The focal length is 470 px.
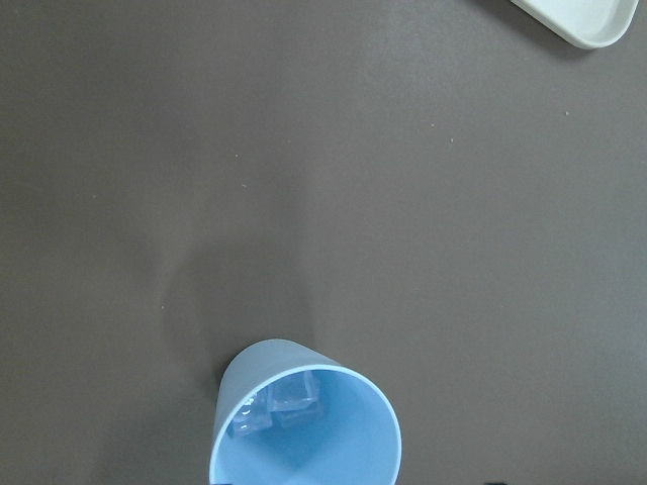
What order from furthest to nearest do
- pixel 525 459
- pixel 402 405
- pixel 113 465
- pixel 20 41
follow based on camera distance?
1. pixel 525 459
2. pixel 402 405
3. pixel 113 465
4. pixel 20 41

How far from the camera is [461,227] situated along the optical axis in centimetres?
29.1

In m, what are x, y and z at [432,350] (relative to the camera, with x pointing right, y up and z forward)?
(0.067, -0.065, 0.290)

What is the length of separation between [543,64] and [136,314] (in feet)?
0.94

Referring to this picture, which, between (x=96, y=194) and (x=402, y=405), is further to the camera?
(x=402, y=405)

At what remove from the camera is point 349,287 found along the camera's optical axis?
272 millimetres

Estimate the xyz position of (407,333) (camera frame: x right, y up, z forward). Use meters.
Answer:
(0.051, -0.054, 0.285)

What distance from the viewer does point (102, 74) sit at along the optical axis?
0.747 ft

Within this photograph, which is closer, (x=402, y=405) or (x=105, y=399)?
(x=105, y=399)

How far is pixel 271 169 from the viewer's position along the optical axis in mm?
254

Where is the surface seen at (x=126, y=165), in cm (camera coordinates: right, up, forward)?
(-9.8, 4.0, 23.3)

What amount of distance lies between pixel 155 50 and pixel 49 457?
20.8cm

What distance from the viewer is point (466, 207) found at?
0.29m

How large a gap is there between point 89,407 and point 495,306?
0.24m

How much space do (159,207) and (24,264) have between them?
0.07m

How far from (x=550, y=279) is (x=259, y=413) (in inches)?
8.17

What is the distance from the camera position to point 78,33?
0.733ft

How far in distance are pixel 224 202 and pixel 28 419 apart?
0.14m

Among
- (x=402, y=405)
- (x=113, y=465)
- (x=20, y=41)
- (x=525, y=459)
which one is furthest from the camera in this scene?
(x=525, y=459)

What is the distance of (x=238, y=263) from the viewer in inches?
9.93

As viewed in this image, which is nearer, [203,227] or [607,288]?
[203,227]

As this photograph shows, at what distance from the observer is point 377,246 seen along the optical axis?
0.904 feet

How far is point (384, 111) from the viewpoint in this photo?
0.27 m
